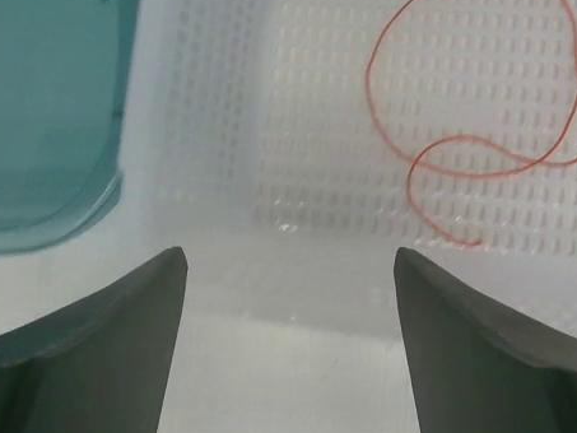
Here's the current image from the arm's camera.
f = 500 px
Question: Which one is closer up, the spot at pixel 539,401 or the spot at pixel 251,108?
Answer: spot at pixel 539,401

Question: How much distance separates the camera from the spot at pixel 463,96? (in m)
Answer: 0.352

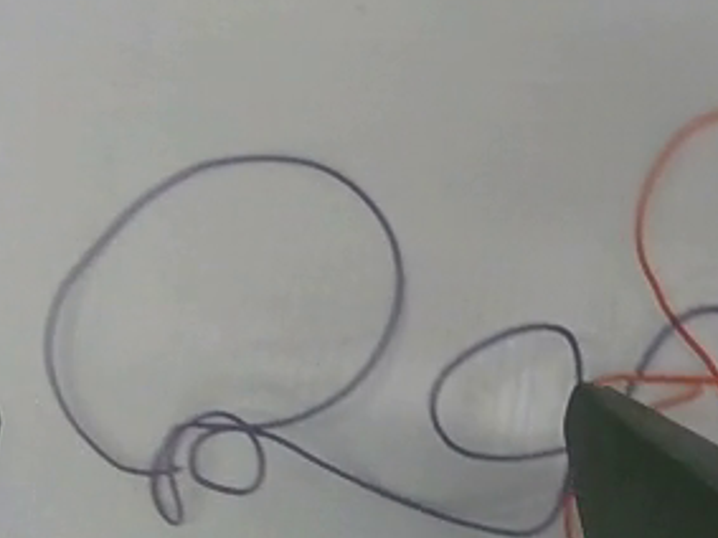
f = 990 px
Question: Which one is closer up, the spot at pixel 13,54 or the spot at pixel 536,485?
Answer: spot at pixel 536,485

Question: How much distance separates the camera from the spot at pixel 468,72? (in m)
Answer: 0.333

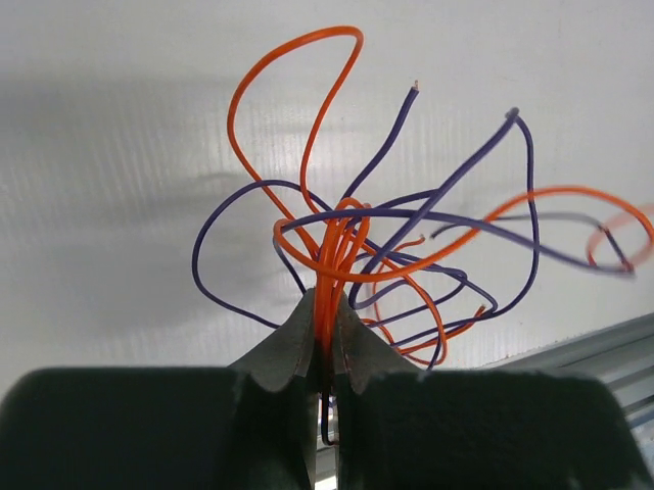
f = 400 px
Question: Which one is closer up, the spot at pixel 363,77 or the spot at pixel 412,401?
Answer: spot at pixel 412,401

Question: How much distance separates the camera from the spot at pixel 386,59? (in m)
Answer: 0.184

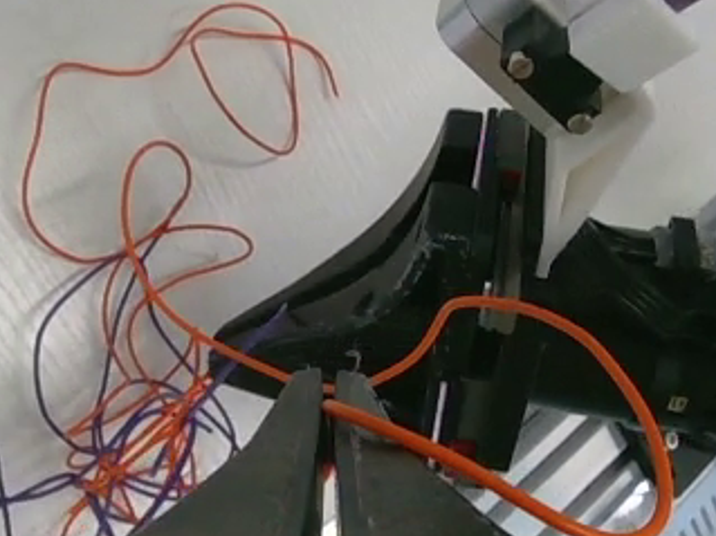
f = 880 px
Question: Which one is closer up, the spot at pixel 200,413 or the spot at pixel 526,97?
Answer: spot at pixel 526,97

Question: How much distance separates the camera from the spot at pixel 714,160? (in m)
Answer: 0.544

